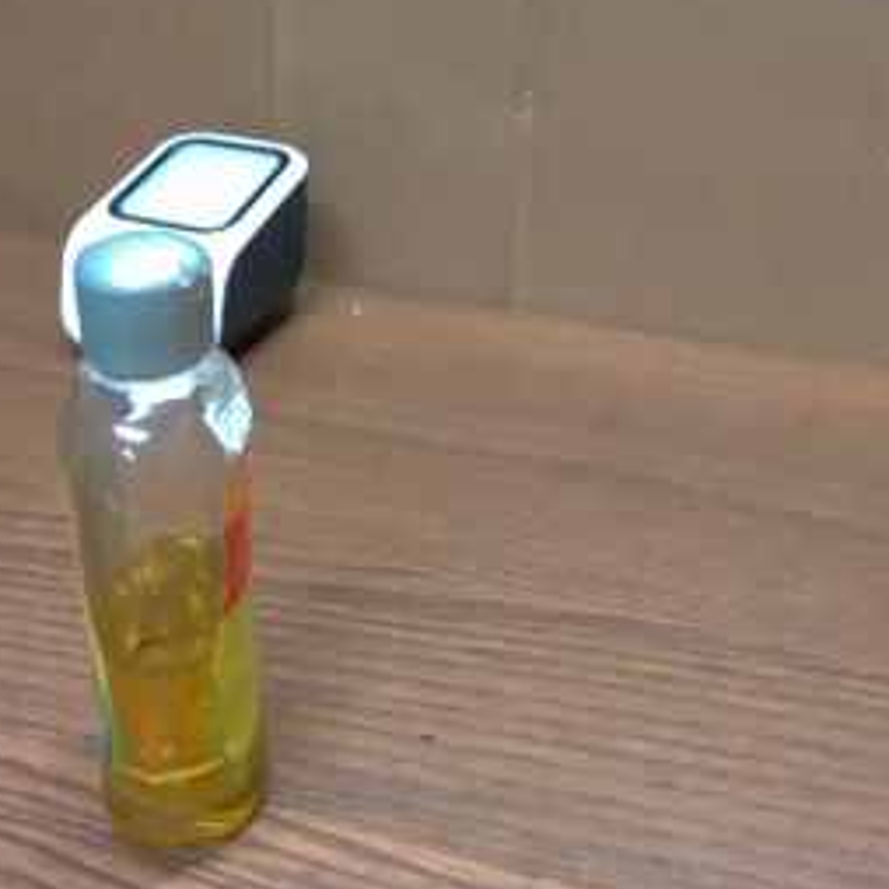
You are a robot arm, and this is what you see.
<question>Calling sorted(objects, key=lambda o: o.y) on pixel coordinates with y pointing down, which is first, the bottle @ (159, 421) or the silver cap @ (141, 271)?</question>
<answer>The silver cap.</answer>
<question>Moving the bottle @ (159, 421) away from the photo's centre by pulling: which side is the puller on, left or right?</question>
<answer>Left.</answer>
